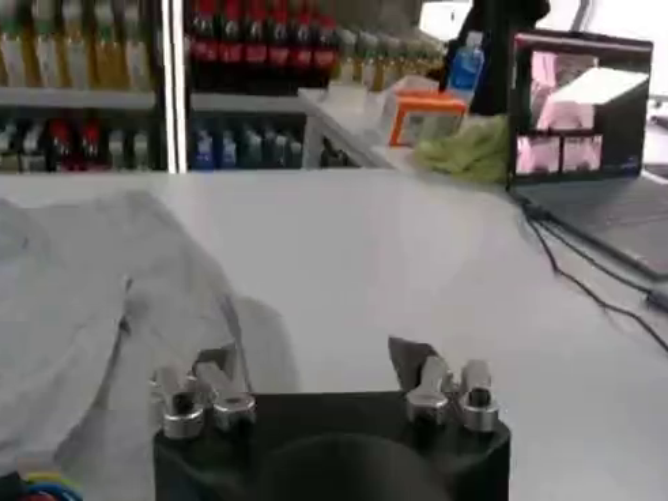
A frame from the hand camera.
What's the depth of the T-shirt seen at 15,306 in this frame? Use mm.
348
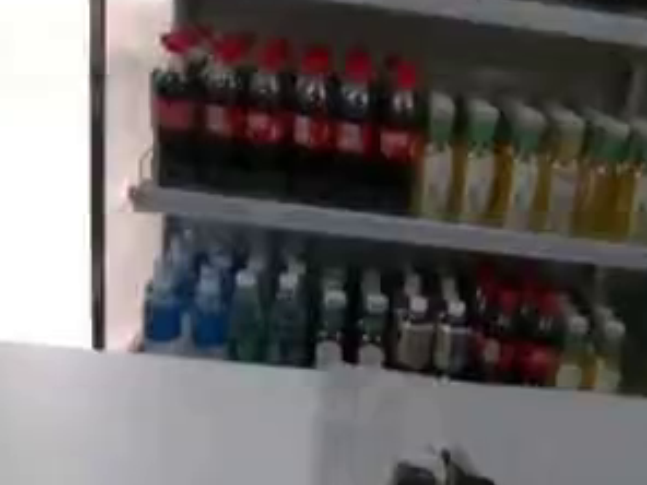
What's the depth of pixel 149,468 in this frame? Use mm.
345
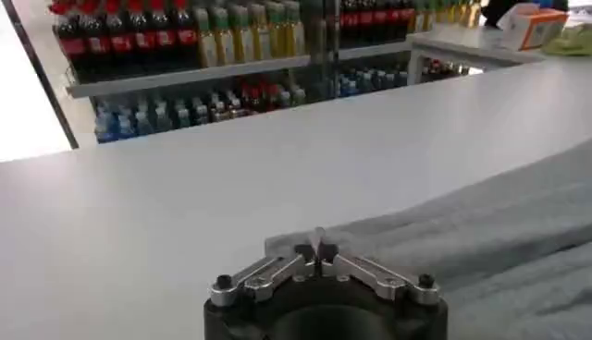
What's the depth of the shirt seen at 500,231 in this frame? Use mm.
254
